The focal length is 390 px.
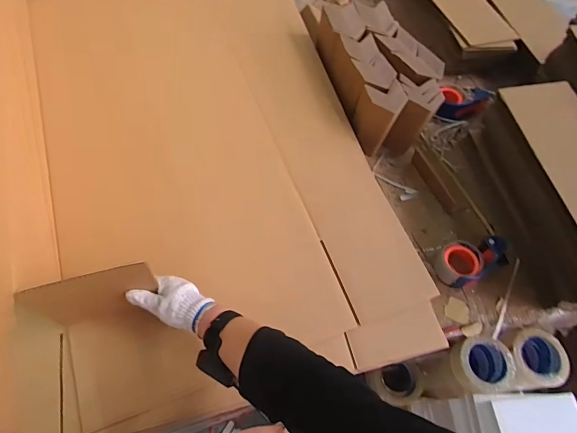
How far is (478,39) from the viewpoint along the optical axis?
47.31 inches

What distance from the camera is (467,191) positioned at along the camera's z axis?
105.9 cm

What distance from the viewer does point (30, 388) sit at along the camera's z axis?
0.602 m

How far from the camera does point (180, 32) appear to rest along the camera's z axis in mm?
1084

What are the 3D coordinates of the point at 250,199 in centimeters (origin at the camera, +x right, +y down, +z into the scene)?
(-8.6, -3.8, 87.7)

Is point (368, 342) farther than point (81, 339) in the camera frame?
Yes

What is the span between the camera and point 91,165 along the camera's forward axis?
86.1 centimetres

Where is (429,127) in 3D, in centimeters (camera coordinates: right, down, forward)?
(40.7, -25.9, 112.7)

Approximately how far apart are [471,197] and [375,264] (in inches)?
18.01

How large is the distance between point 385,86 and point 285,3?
0.479 meters

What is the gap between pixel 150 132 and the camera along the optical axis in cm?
87.8

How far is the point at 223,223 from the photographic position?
899 mm

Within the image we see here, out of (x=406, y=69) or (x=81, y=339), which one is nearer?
(x=81, y=339)

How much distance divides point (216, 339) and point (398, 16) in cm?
133.5

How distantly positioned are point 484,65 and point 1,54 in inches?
53.44

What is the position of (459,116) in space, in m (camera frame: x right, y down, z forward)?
(0.508, -0.299, 1.159)

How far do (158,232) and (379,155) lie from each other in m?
0.607

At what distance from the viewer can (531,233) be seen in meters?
0.910

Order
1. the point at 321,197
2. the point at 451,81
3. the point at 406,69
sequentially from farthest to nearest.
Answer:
the point at 451,81 → the point at 406,69 → the point at 321,197

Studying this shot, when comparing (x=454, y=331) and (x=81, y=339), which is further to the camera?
(x=454, y=331)

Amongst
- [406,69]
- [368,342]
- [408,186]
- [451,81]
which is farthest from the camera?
[451,81]

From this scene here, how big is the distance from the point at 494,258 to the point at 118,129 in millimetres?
916

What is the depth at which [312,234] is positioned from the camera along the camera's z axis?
809mm
